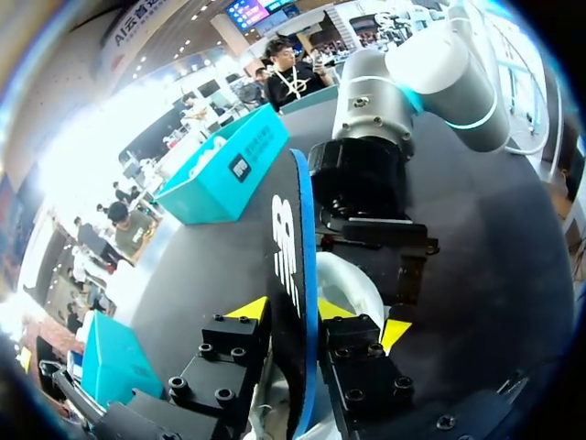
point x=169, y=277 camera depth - 43 centimeters
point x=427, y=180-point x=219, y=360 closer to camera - point x=219, y=360
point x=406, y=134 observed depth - 15 centimeters
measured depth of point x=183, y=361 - 24 centimeters
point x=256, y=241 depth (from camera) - 35 centimeters
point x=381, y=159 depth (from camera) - 11 centimeters
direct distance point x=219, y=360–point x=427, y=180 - 33 centimeters
